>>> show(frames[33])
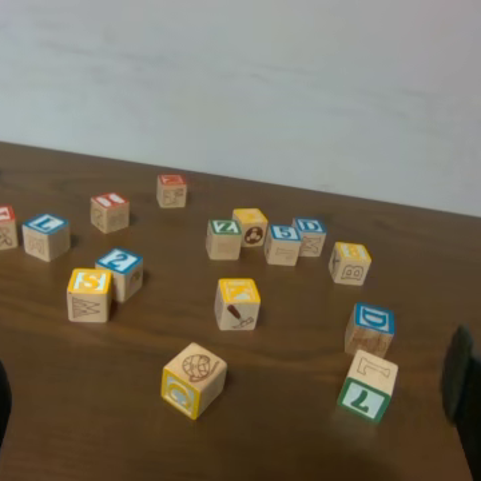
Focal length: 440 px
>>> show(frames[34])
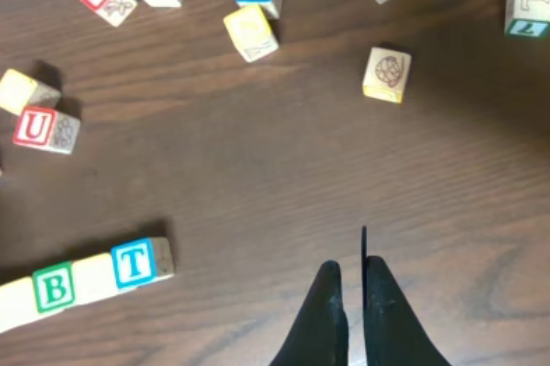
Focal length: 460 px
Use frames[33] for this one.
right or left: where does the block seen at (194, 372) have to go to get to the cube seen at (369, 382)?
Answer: Right
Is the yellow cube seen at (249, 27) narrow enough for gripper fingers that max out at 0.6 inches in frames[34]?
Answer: No
